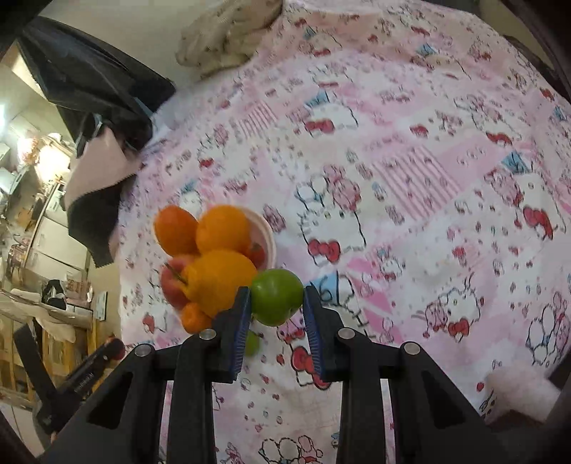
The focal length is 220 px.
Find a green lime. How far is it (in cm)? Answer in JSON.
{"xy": [276, 296], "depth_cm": 11.1}
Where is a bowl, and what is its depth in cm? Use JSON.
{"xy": [266, 235], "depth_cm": 29.5}
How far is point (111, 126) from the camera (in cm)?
54.6
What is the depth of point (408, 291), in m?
0.193
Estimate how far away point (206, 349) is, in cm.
6.7
